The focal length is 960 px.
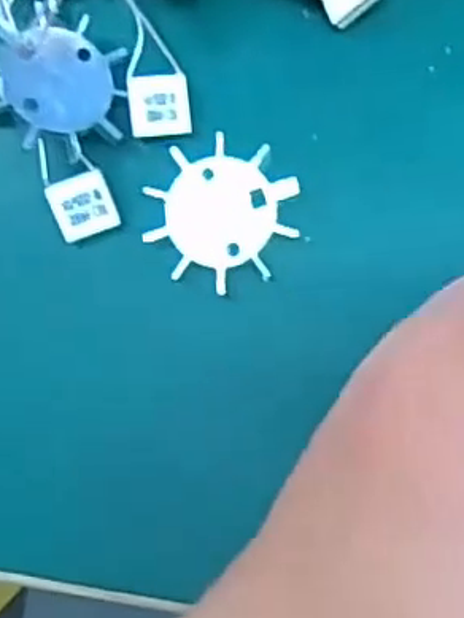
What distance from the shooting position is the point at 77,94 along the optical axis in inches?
10.00

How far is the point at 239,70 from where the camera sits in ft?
0.85

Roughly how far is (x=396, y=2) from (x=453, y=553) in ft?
0.56

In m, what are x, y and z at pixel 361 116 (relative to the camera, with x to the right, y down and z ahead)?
(0.035, -0.051, 0.256)

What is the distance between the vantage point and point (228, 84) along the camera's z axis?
25.7 cm

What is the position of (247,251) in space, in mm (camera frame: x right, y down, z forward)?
(4, -15, 250)

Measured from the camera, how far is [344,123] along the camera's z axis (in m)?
0.26

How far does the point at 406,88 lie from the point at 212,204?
0.06 metres

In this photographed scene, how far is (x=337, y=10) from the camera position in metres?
0.25

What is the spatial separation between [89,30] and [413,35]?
8.6 cm

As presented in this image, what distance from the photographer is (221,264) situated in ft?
0.82

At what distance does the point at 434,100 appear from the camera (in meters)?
0.26

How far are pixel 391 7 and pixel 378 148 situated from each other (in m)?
0.04

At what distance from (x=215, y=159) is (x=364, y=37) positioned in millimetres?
52

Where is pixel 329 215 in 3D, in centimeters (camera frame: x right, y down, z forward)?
(2.6, -2.5, 25.3)

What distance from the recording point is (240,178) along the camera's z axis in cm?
25.3

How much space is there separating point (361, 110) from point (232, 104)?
0.113 ft

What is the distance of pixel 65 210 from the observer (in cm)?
25.5
